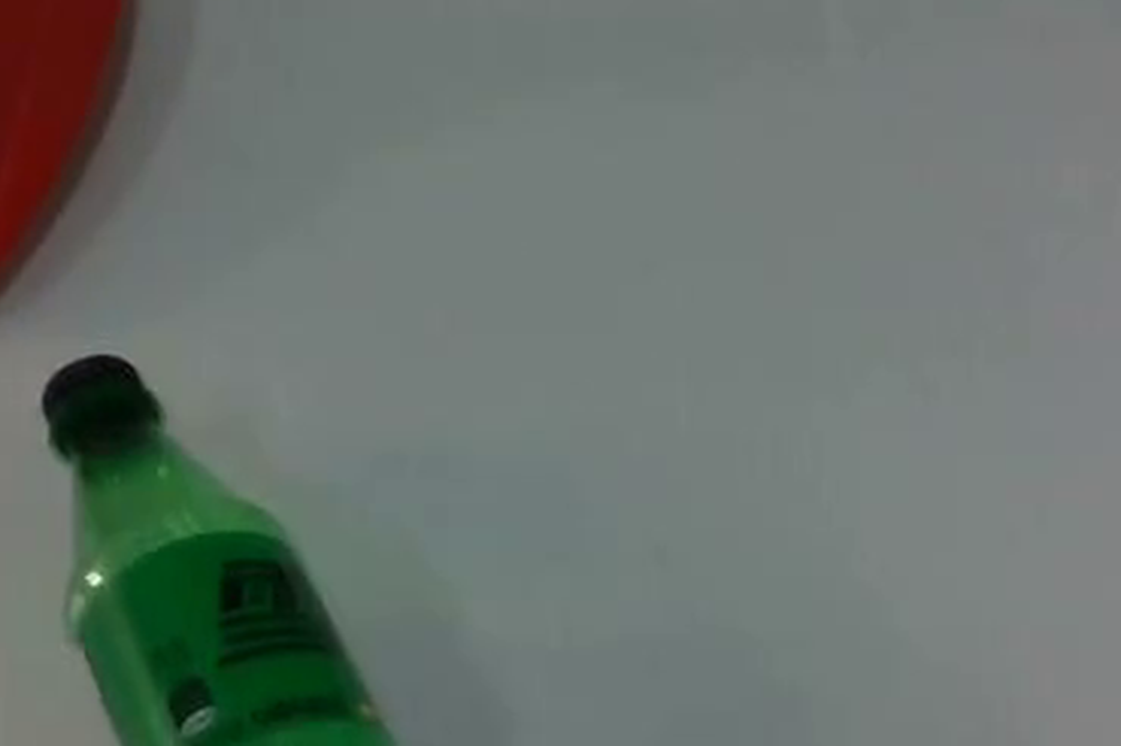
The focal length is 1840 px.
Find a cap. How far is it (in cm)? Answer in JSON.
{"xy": [98, 401], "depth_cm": 48.8}
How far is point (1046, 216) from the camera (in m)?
0.566
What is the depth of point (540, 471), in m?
0.519
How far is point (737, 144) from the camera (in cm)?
59.3
